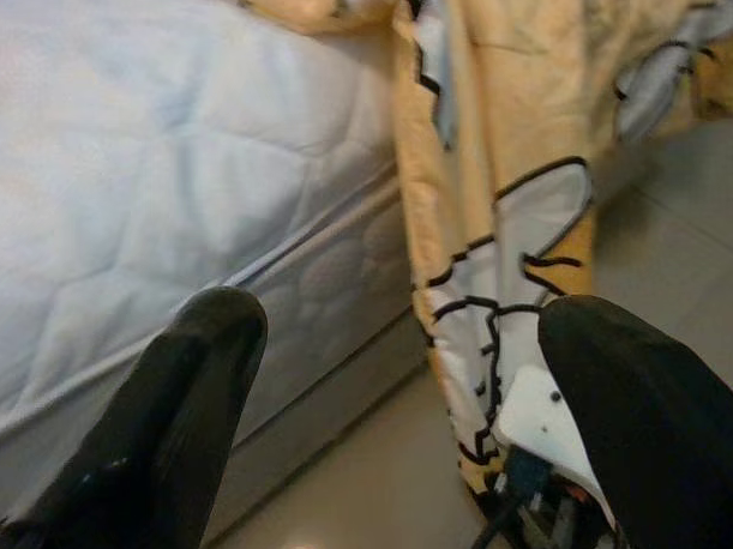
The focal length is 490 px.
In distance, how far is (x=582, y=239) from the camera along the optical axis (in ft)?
1.292

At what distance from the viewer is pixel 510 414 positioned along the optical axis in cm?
27.4

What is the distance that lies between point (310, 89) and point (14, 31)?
208 mm

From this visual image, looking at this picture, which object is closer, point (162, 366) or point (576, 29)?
point (162, 366)

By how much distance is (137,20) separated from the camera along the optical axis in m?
0.335

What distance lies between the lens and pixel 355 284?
421 mm

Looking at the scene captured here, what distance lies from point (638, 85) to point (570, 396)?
51.6cm

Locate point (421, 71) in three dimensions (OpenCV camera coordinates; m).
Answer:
(0.036, -0.133, 0.323)

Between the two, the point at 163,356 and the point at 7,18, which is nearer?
the point at 163,356

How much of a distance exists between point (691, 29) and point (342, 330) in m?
0.458

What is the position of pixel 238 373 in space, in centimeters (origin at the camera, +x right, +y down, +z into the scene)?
(-2.3, 1.8, 8.8)

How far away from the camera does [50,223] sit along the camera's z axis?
273 mm

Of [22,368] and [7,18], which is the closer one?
[22,368]

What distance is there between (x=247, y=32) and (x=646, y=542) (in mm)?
347

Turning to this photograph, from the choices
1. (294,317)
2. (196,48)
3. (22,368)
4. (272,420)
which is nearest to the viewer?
(22,368)

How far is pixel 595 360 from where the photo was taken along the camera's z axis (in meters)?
0.084

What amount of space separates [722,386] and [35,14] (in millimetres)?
438

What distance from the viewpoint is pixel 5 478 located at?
11.05 inches

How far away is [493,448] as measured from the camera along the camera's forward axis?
14.79 inches

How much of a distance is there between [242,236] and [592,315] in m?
0.254

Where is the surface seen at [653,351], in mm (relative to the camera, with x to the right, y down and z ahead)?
(44, 12, 75)

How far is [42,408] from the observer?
273mm

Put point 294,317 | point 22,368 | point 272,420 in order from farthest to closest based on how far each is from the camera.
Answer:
point 272,420
point 294,317
point 22,368
